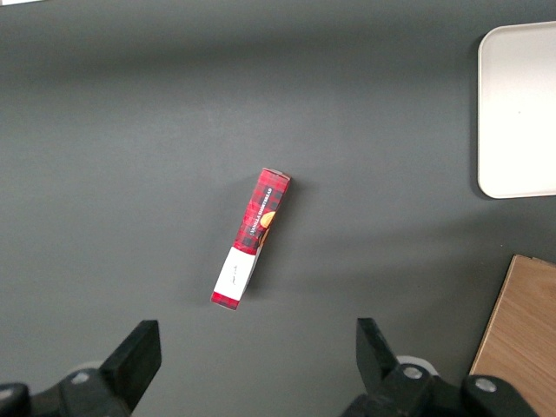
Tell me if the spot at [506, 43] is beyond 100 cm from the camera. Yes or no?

No.

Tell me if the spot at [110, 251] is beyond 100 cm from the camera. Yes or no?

No.

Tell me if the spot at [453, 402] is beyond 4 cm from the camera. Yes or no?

Yes.

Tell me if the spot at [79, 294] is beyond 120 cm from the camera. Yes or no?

No.

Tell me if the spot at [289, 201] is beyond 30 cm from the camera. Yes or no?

Yes.

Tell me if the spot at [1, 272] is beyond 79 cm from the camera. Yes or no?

No.

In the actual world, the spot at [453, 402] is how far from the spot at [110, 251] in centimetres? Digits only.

58.4

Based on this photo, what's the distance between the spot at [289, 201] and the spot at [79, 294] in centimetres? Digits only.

40.0

